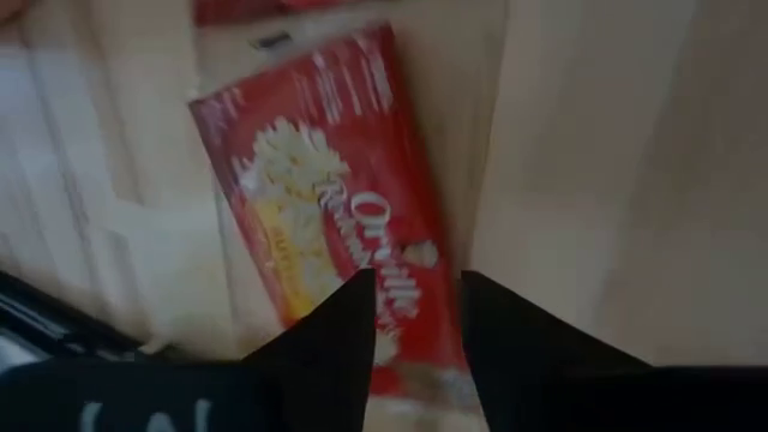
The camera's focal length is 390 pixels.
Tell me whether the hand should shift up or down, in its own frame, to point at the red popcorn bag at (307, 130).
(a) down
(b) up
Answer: b
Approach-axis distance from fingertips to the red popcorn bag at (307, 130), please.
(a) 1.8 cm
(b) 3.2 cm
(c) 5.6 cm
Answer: c
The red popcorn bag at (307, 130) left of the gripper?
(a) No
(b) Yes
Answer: b
